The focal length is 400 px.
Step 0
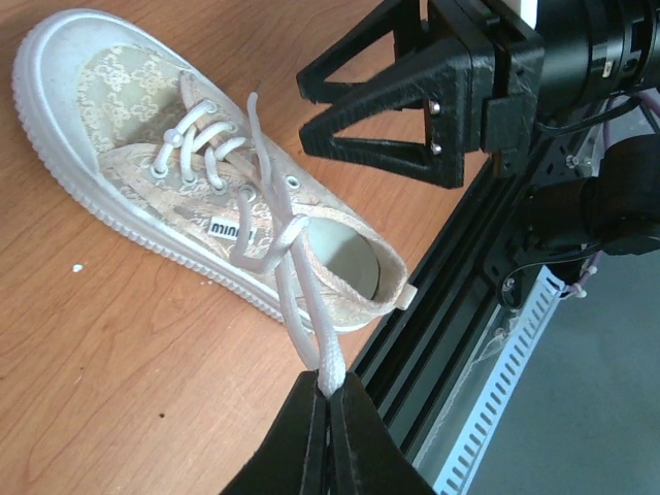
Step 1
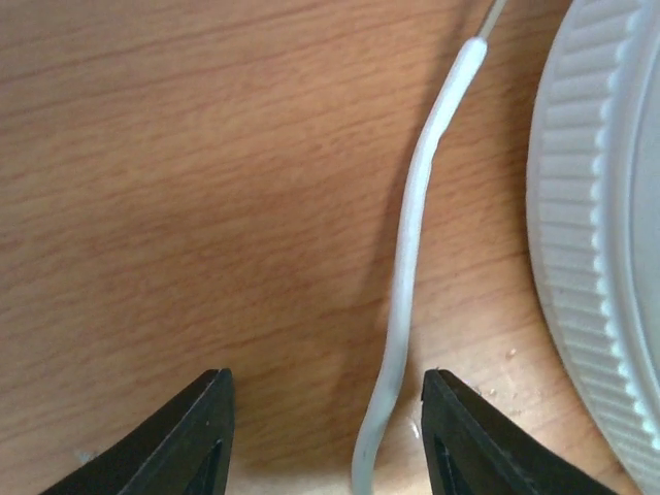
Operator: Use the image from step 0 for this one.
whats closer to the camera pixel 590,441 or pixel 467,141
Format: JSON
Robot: {"value": "pixel 467,141"}
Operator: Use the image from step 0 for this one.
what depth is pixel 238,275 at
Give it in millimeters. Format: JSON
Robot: {"value_mm": 233}
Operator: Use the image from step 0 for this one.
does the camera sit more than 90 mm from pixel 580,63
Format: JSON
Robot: {"value": true}
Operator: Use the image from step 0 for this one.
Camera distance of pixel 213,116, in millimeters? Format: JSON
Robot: {"value_mm": 221}
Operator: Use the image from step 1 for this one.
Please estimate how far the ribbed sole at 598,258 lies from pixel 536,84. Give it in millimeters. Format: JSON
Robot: {"value_mm": 50}
